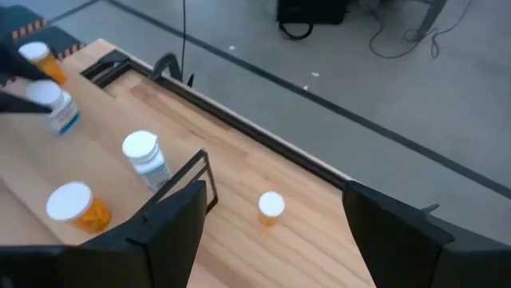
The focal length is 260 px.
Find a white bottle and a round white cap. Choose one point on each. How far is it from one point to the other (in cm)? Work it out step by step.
White bottle: at (140, 148), depth ≈ 31.1 cm
Round white cap: at (69, 201), depth ≈ 28.9 cm
Difference across the image ≈ 9.2 cm
Depth difference = 31.1 − 28.9 = 2.2 cm
Straight-line distance = √(difference across the image² + depth difference²) = √(9.2² + 2.2²) = 9.5 cm
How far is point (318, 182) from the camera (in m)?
0.548
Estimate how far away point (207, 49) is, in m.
2.134
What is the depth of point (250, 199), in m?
0.523
